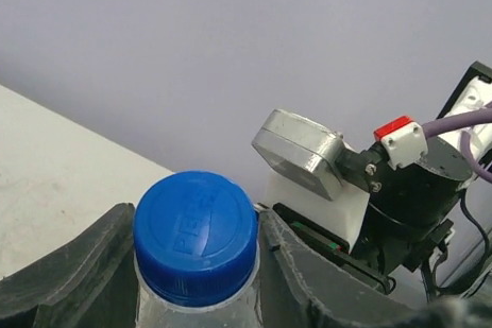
range to the blue cap from gripper tips (inches): 1.2
